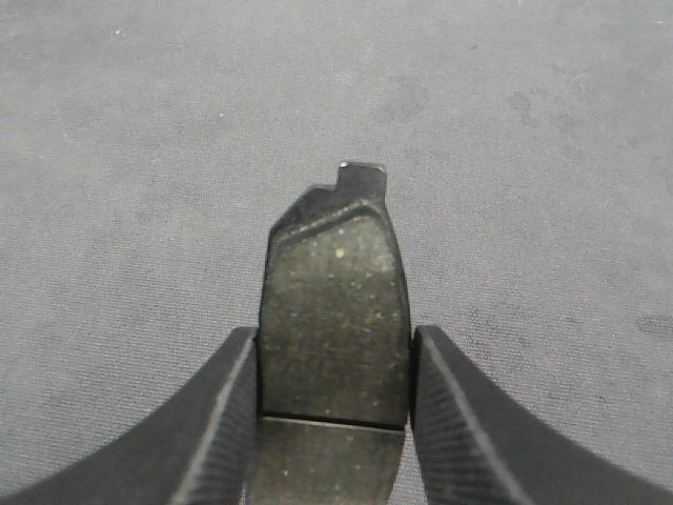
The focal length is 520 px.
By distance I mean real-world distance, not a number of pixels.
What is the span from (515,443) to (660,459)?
30.9 centimetres

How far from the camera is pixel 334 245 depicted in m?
0.119

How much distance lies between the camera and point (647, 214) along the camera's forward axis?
40.5cm

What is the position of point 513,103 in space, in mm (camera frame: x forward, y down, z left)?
(474, -120, -161)

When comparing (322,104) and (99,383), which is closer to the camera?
(99,383)

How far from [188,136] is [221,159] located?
0.043m

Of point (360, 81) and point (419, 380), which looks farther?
point (360, 81)

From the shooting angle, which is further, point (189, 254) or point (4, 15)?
point (4, 15)

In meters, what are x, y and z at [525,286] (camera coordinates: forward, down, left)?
(0.371, 0.036, -0.134)

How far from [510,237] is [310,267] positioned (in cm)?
30.7

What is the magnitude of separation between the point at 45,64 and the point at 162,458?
0.569 meters

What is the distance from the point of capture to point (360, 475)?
0.118m

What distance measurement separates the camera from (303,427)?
0.383ft

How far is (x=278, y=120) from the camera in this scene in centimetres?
46.8

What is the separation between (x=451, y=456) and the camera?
8.9cm

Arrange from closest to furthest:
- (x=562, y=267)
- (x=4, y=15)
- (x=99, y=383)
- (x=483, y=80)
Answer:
(x=99, y=383)
(x=562, y=267)
(x=483, y=80)
(x=4, y=15)

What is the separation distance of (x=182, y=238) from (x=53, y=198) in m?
0.123

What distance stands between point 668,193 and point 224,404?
438 mm

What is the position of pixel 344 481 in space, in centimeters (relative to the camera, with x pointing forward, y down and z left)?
(11.8, 5.5, -0.2)

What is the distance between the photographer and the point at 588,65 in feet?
1.647

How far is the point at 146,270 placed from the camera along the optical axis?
0.389m

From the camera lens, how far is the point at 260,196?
422 millimetres

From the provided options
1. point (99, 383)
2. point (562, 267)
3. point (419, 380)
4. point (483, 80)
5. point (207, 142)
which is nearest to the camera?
point (419, 380)
